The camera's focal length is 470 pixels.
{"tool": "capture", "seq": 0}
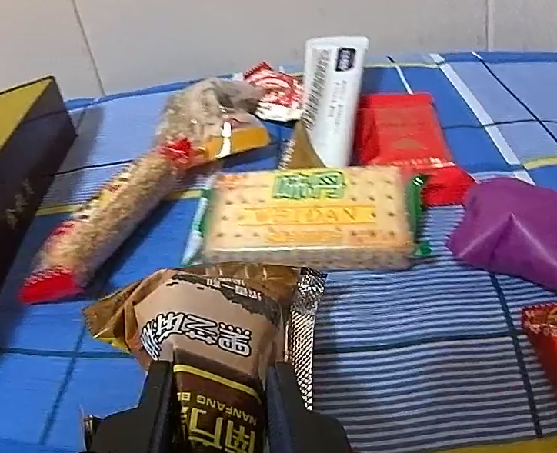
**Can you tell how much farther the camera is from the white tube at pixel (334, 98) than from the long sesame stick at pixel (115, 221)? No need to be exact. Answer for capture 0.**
64 mm more distance.

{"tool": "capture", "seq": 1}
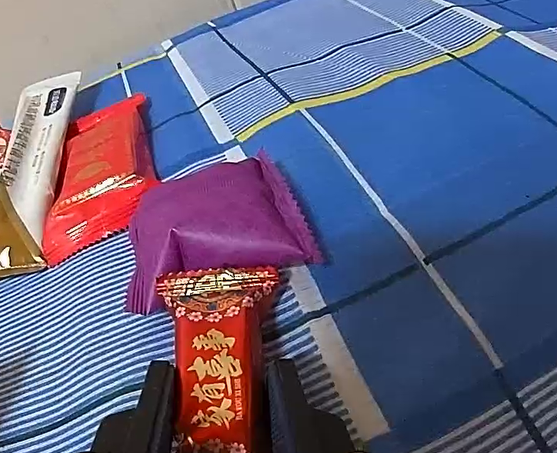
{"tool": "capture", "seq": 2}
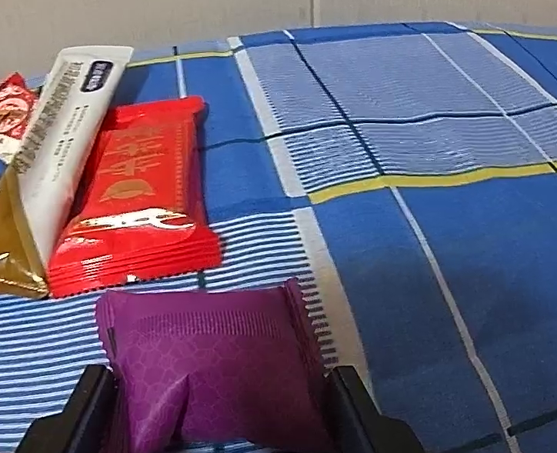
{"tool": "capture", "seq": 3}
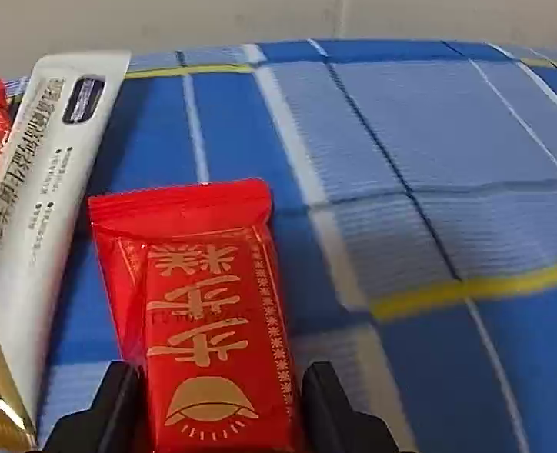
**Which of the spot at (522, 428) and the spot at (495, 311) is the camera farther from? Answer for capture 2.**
My answer is the spot at (495, 311).

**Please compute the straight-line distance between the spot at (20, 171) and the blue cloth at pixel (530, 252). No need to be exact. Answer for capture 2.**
Looks like 206 mm.

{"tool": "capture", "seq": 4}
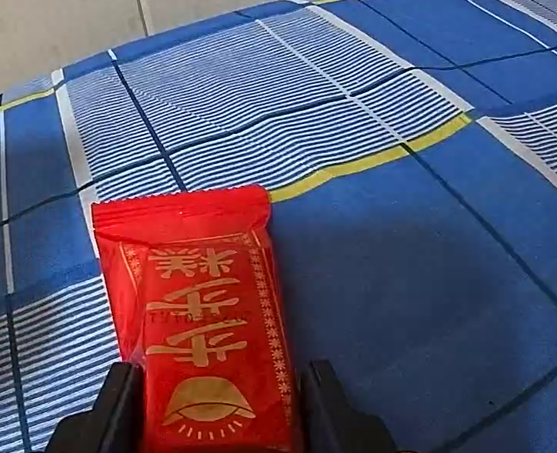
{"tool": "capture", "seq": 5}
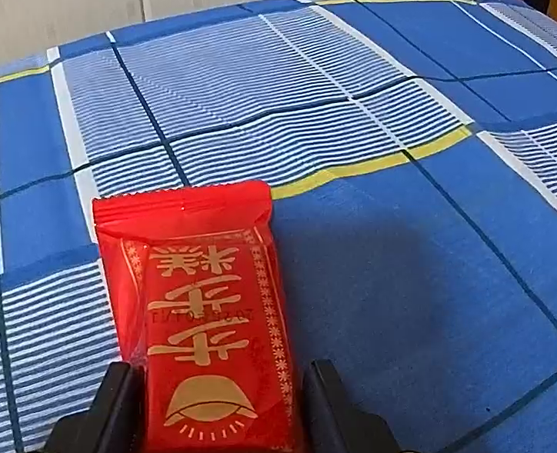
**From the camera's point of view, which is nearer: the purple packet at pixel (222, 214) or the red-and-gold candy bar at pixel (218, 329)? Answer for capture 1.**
The closer one is the red-and-gold candy bar.

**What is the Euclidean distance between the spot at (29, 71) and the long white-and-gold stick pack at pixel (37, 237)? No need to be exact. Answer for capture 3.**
They're about 197 mm apart.

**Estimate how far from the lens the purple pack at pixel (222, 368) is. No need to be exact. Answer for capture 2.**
Somewhere near 105 mm.

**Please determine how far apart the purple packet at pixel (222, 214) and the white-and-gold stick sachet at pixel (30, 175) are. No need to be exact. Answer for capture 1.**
roughly 135 mm

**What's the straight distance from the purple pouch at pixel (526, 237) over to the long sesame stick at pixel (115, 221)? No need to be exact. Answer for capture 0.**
I get 179 mm.

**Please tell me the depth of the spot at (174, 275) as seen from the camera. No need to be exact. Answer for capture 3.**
About 129 mm from the camera.

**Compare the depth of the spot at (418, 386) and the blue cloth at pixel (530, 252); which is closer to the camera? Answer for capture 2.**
The spot at (418, 386), I think.

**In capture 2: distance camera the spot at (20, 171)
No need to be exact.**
Approximately 176 mm.

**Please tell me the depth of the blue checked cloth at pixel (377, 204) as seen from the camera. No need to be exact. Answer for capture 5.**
About 175 mm.

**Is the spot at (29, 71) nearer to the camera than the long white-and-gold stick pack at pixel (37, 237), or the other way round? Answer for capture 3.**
Going with the long white-and-gold stick pack at pixel (37, 237).

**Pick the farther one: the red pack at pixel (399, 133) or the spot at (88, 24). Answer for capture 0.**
Probably the spot at (88, 24).

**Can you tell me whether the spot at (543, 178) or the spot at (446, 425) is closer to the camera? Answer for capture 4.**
The spot at (446, 425), I think.

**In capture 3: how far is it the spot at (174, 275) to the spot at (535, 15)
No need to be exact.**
About 384 mm apart.

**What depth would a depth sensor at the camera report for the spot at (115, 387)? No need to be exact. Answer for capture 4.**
97 mm or so.

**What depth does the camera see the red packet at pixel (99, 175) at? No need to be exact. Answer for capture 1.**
About 201 mm.

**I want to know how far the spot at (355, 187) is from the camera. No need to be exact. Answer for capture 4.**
The depth is 180 mm.

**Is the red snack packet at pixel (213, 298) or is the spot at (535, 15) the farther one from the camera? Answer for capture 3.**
Farther: the spot at (535, 15)

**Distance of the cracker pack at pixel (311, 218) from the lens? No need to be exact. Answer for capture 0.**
It's about 195 mm away.

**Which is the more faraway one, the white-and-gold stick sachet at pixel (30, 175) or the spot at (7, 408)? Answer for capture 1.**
The more distant is the white-and-gold stick sachet at pixel (30, 175).

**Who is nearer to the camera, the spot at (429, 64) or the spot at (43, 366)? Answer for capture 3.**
That would be the spot at (43, 366).

